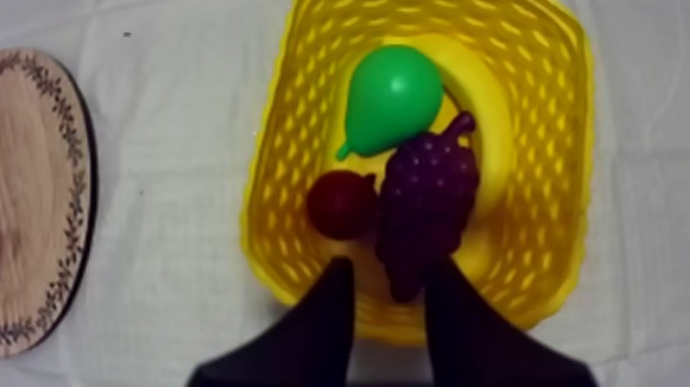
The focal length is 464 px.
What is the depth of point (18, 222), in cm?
30.6
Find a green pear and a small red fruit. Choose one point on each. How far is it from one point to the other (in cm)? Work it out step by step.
Green pear: pixel (391, 99), depth ≈ 28.9 cm
Small red fruit: pixel (341, 205), depth ≈ 28.6 cm
Difference in the image plane ≈ 7.4 cm
Depth difference = 28.9 − 28.6 = 0.3 cm
Distance = √(difference in the image plane² + depth difference²) = √(7.4² + 0.3²) = 7.4 cm
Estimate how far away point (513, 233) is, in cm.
30.9
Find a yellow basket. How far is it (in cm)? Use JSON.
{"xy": [556, 37], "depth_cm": 27.9}
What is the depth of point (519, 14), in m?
0.28
